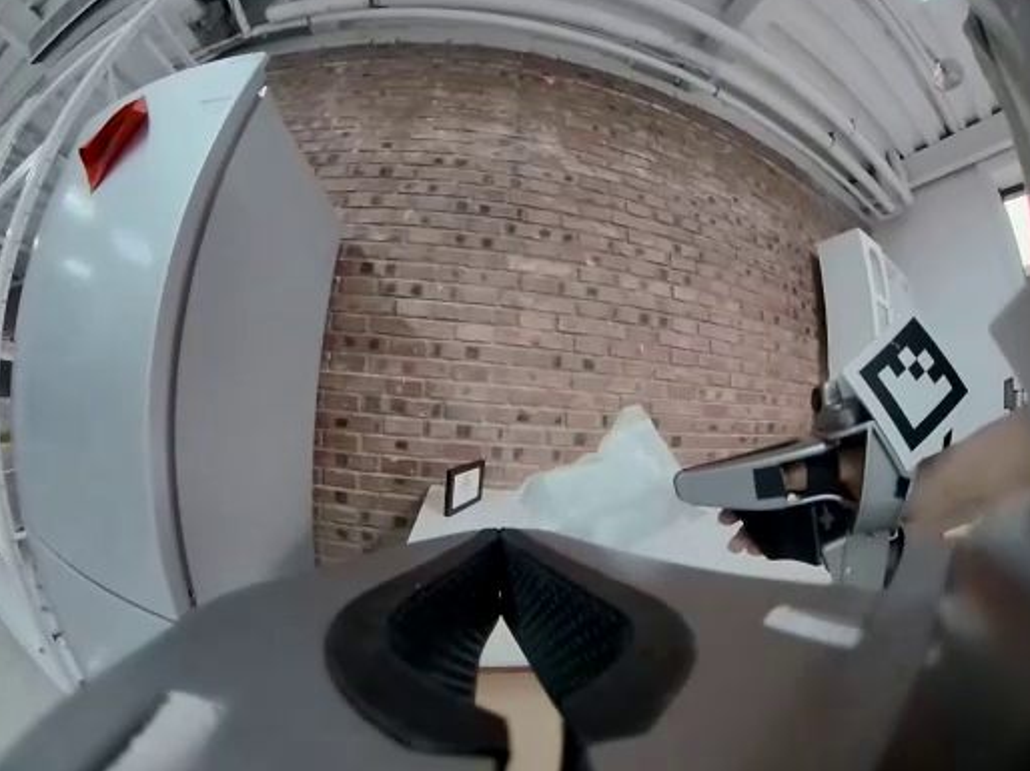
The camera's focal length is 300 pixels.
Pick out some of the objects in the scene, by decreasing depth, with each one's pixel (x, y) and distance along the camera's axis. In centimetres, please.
- small black picture frame: [457, 477], 67.5 cm
- white plastic bag: [620, 495], 19.9 cm

